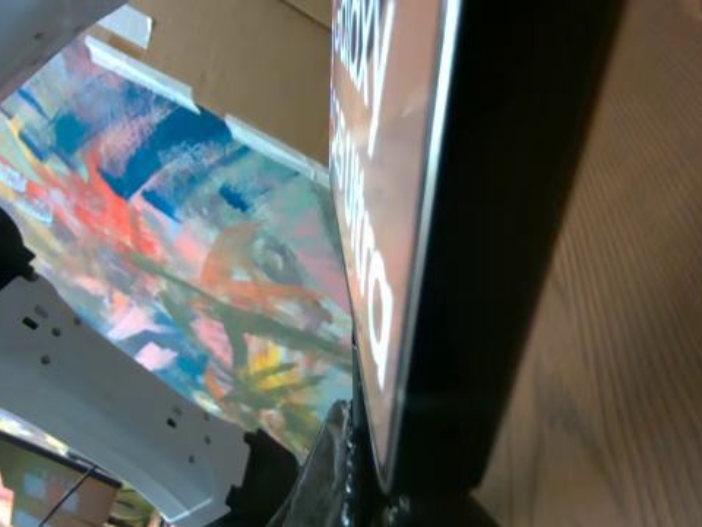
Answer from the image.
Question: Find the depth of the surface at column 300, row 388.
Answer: 1.299 m.

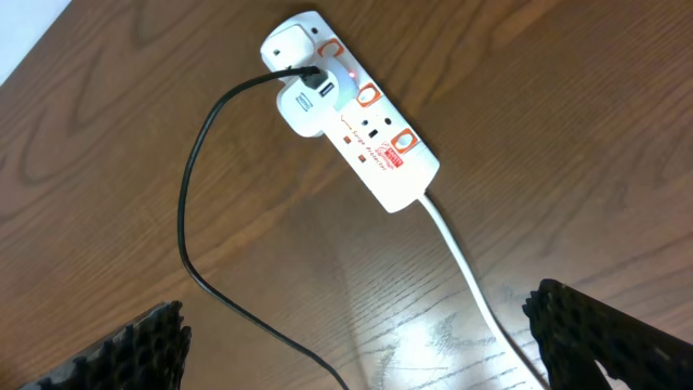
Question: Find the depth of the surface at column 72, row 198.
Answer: 0.433 m.

